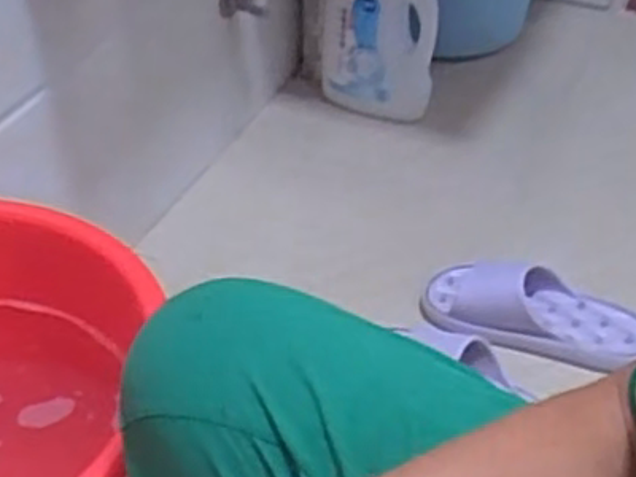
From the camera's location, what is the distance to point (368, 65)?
1440mm

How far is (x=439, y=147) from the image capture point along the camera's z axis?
4.687ft

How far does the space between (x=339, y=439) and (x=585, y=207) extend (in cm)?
107.1

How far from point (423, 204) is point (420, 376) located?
90.6cm

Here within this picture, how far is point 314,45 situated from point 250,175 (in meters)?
0.412

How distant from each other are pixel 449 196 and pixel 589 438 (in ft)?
3.281

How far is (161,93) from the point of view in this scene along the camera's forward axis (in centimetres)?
120.1

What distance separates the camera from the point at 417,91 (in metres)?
1.441

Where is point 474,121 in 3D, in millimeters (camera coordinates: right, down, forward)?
(240, -178, 1504)

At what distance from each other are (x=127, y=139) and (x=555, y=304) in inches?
21.65

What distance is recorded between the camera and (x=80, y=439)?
67.8cm

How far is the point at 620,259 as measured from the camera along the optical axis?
4.465 ft

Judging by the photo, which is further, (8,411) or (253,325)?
(8,411)

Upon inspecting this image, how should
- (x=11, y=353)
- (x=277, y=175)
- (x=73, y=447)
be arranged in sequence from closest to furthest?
(x=73, y=447)
(x=11, y=353)
(x=277, y=175)

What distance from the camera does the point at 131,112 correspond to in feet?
3.839

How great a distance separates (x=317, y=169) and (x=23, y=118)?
1.590 ft

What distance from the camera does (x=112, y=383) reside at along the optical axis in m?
0.747

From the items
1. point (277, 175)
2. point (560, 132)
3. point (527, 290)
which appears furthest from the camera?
point (560, 132)

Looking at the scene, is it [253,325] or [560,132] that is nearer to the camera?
[253,325]

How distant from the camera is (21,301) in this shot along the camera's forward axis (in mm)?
761

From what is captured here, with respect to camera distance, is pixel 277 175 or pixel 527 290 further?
pixel 277 175

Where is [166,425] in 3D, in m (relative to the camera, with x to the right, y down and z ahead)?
(-0.073, 0.089, 0.452)

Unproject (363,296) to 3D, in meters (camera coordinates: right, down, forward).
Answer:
(0.060, 0.078, 1.271)
